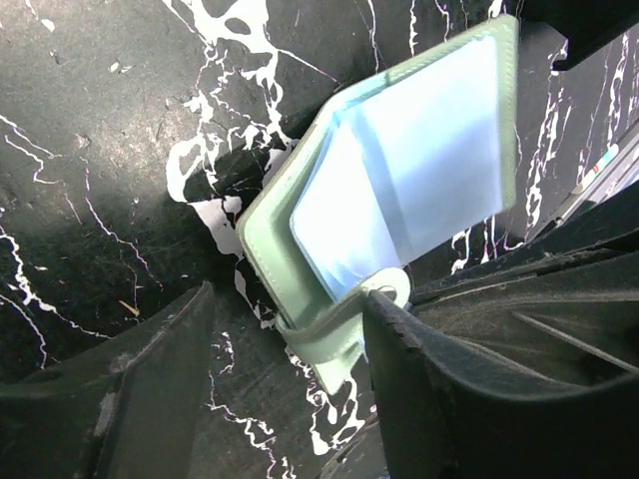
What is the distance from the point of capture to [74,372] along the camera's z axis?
0.245ft

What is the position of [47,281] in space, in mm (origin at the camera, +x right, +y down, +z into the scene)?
(-79, 12, 120)

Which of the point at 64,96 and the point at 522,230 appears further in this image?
the point at 522,230

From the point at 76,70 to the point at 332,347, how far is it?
0.381 ft

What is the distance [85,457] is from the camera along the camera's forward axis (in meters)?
0.059

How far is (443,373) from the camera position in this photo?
77 millimetres

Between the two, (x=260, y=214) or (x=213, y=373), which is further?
(x=213, y=373)

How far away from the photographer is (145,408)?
8.2 centimetres

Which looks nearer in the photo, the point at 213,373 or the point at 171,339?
the point at 171,339

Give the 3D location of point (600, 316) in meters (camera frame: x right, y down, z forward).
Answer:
(0.096, 0.027, 0.152)

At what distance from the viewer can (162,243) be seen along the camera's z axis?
0.142 m

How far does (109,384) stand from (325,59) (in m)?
0.141

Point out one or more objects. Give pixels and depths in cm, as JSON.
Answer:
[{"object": "card holder", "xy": [405, 170], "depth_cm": 19.5}]

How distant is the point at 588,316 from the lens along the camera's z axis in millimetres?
153

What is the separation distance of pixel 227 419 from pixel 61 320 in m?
0.092

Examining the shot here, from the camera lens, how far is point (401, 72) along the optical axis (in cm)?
17.5

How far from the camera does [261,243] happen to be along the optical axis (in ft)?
0.460

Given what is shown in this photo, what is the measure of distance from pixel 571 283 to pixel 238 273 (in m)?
0.116
